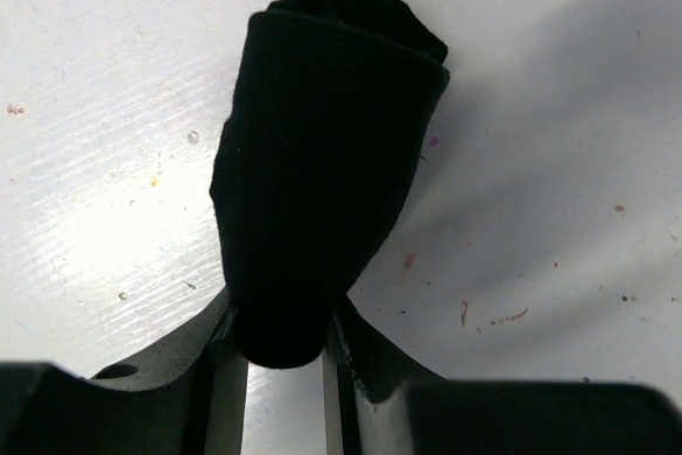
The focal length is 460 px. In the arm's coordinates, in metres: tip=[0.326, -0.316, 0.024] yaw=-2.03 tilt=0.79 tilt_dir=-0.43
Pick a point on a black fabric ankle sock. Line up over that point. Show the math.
Black fabric ankle sock: pixel (341, 83)
Spot straight below the gripper: (289, 289)
Gap right in the image ≈ 0.014 m
Gap up in the image ≈ 0.055 m
Image right, in the arm's axes = (cos(yaw), sin(yaw)) = (cos(-2.03), sin(-2.03)) = (-0.443, -0.896)
Image up, in the arm's axes = (-sin(yaw), cos(yaw)) = (0.896, -0.443)
Move = gap right × image right + gap up × image up = 0.014 × (-0.443, -0.896) + 0.055 × (0.896, -0.443) = (0.043, -0.037) m
Target = tip + move = (0.326, -0.316) + (0.043, -0.037) = (0.369, -0.353) m
Length of the move = √(0.043² + (-0.037)²) = 0.057 m
Already lined up (within 0.02 m)? 0.057 ≥ 0.02, so no
